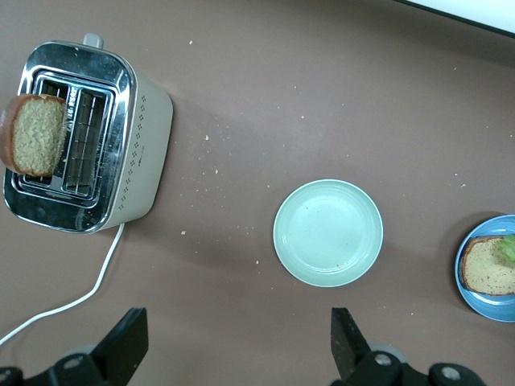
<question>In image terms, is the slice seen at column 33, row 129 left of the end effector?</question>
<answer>yes</answer>
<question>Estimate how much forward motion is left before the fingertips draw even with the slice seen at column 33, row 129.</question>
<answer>approx. 9.2 inches</answer>
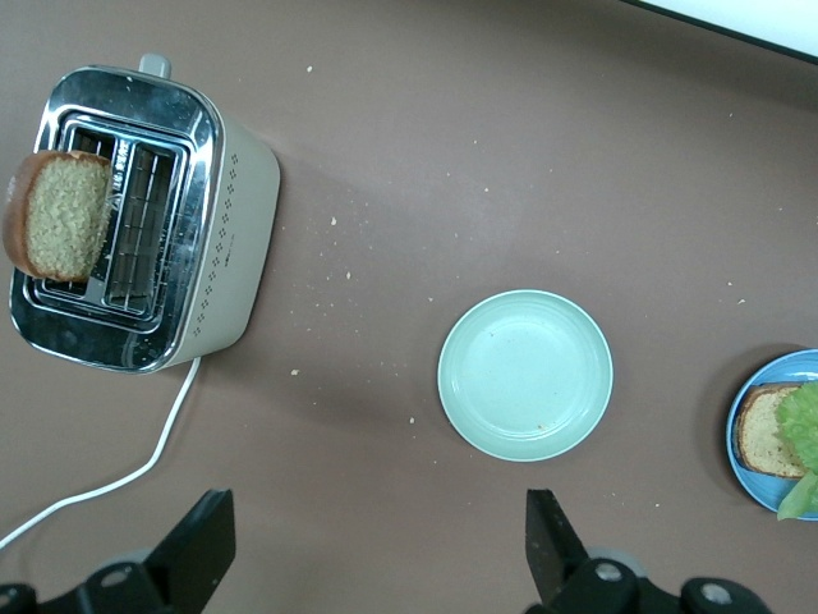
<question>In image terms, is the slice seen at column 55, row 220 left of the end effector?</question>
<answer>yes</answer>
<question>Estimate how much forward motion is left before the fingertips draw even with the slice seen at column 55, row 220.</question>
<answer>approx. 9.1 inches</answer>
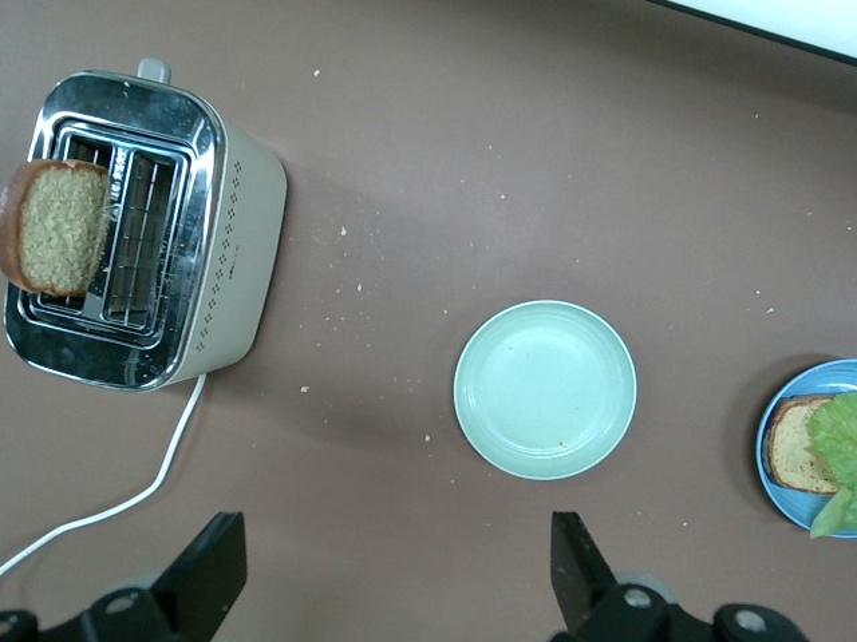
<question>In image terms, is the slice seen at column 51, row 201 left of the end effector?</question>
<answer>yes</answer>
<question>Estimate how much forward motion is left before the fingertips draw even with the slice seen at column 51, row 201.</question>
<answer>approx. 9.0 inches</answer>
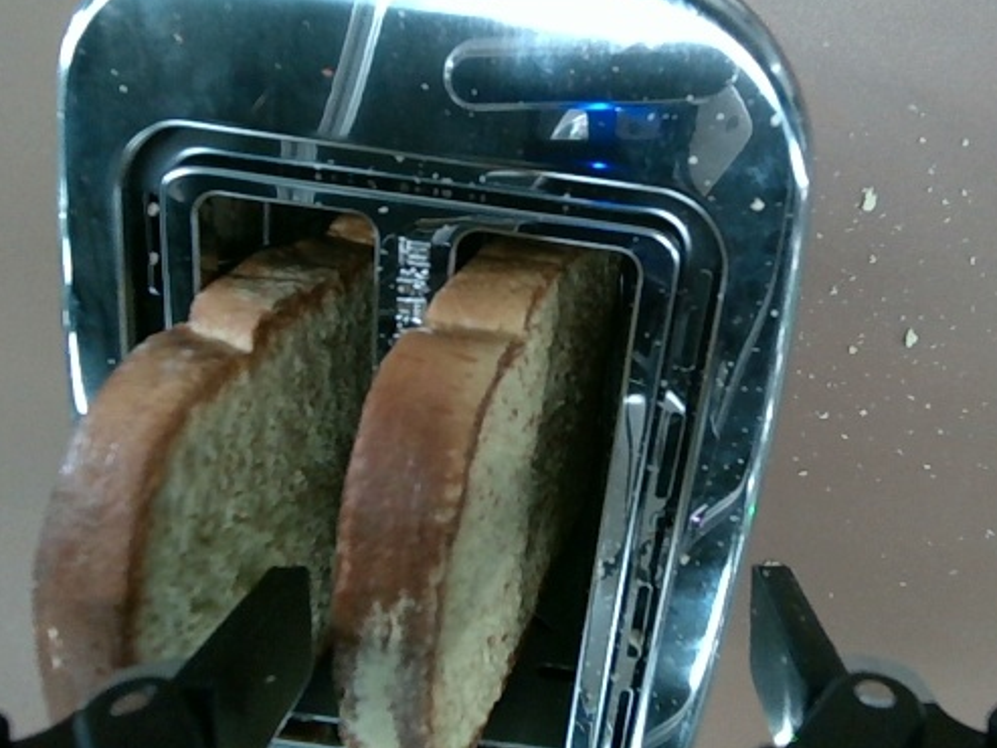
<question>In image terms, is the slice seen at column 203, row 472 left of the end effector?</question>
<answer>yes</answer>
